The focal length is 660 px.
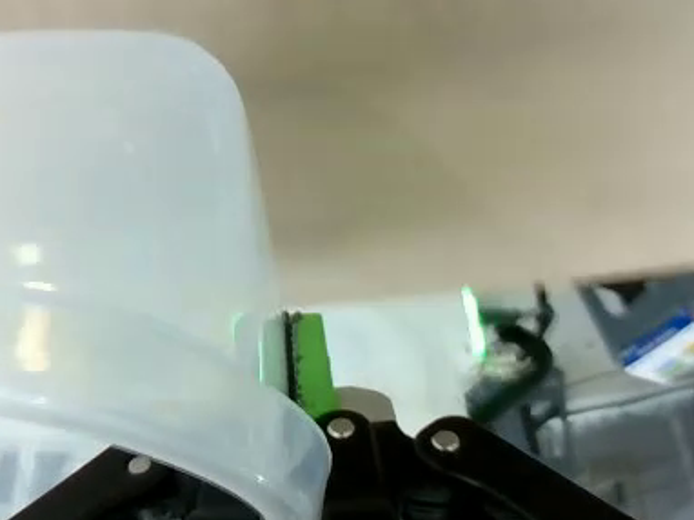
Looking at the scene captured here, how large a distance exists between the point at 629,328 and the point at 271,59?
139.8 centimetres

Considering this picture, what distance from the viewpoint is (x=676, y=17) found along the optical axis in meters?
0.183

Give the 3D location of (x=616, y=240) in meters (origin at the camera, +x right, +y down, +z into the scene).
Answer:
(0.120, -0.007, 0.276)

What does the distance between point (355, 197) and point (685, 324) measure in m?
1.268

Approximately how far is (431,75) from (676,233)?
157mm

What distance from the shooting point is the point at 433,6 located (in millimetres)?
174

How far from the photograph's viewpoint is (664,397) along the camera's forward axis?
2.373 m

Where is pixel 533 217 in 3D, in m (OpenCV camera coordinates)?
(0.074, -0.016, 0.255)

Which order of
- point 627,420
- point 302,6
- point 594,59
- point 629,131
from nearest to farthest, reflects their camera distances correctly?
point 302,6, point 594,59, point 629,131, point 627,420

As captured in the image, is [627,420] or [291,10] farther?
[627,420]

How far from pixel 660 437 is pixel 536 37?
2.520 m

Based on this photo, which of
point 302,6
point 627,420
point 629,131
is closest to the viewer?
point 302,6

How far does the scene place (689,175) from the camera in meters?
0.246

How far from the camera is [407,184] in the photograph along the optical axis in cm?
23.3

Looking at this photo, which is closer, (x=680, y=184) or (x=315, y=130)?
(x=315, y=130)

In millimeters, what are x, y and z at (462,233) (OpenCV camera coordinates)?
(46, -10, 258)

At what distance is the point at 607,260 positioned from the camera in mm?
288

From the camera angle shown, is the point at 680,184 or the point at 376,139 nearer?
the point at 376,139

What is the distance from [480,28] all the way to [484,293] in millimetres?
142

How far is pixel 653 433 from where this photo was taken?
7.559 feet

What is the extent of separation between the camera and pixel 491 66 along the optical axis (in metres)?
0.194

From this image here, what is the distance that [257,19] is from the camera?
0.562 feet
